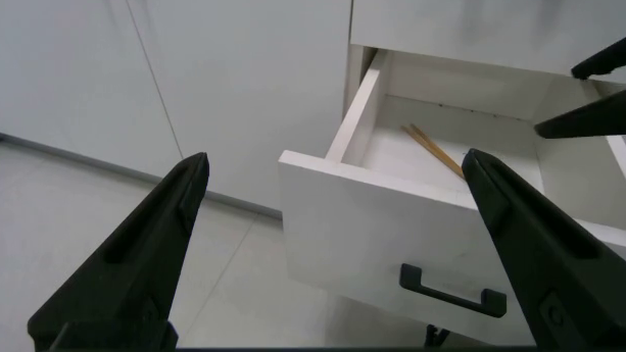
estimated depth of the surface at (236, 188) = 0.777 m.
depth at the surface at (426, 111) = 0.654 m.
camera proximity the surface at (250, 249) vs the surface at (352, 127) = The surface at (352, 127).
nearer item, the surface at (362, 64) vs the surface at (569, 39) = The surface at (569, 39).
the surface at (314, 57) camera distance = 0.516 m.
